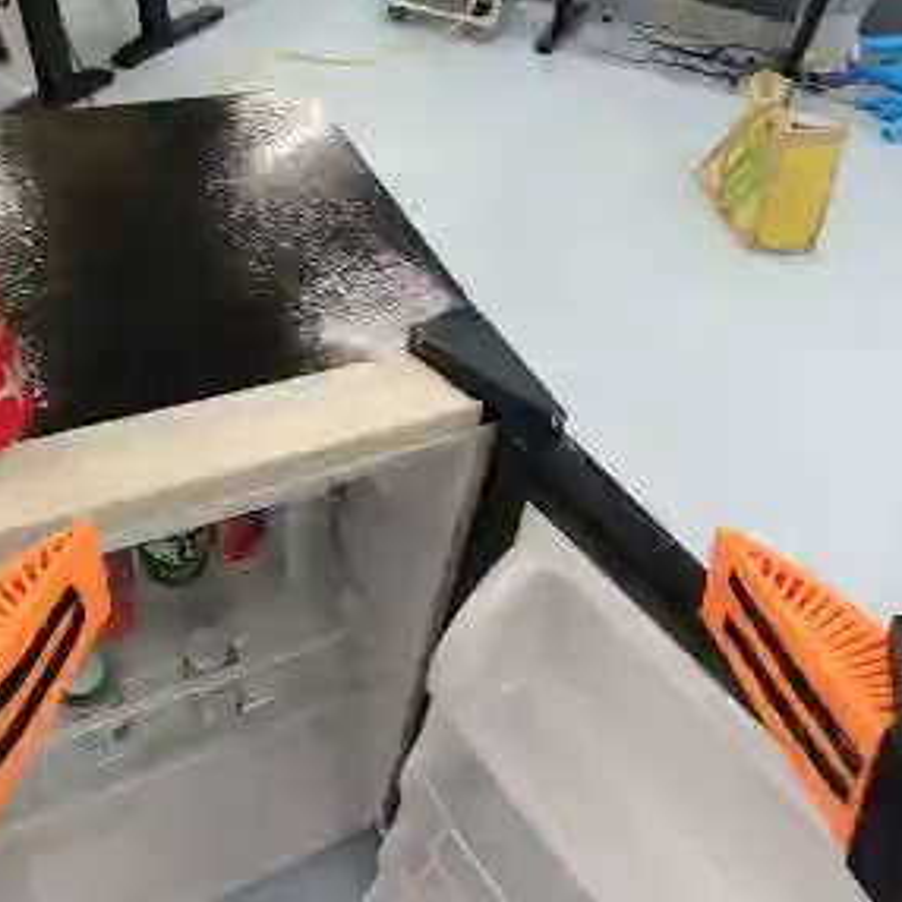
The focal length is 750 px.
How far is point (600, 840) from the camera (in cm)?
41.1
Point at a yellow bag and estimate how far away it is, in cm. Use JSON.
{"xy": [771, 175], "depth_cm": 198.0}
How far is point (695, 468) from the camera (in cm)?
147.6
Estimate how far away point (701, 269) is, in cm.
196.8
